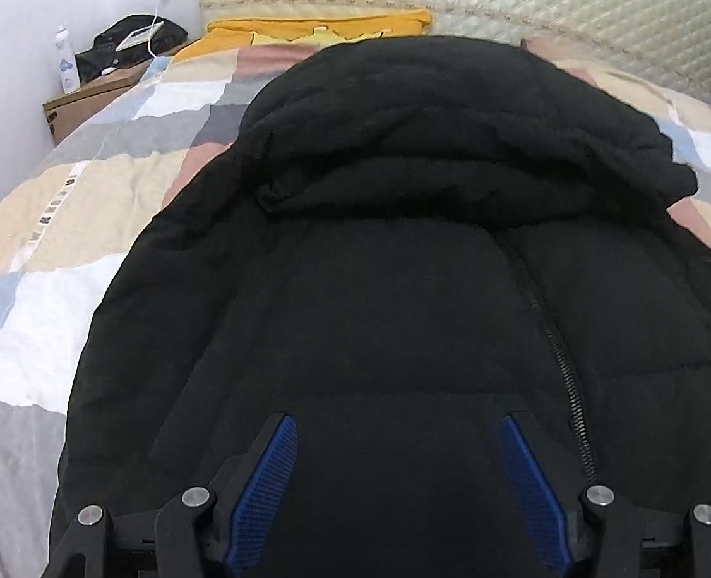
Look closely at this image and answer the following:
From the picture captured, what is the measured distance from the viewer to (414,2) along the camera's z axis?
0.853 meters

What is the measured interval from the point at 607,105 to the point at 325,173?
0.287 m

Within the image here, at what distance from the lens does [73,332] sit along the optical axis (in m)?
0.267

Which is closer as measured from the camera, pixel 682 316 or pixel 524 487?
pixel 524 487

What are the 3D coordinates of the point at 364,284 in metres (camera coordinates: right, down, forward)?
(0.005, -0.003, 0.247)

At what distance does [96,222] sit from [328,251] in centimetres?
30.9

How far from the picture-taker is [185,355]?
0.669 feet

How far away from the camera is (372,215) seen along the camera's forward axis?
11.86 inches

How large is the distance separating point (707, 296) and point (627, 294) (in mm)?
129

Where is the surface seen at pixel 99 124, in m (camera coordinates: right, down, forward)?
(-0.514, -0.328, 0.594)

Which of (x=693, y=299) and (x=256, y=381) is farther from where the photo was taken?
(x=693, y=299)

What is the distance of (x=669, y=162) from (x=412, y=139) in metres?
0.274

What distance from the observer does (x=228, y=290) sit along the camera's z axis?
0.257 m

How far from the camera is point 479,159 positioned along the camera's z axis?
27.6 cm

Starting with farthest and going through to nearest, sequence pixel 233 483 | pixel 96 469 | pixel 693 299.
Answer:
pixel 693 299, pixel 96 469, pixel 233 483

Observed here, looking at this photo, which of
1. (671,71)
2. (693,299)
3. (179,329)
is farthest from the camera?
(671,71)

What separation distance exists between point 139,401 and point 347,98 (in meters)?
0.248

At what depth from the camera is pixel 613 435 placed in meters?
0.166

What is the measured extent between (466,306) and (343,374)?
88 mm

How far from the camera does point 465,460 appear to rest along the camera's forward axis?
0.528ft

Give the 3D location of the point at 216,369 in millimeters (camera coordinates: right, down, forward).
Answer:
(-76, 42, 198)

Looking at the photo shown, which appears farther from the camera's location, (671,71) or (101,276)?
(671,71)

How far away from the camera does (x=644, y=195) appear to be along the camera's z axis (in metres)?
0.281
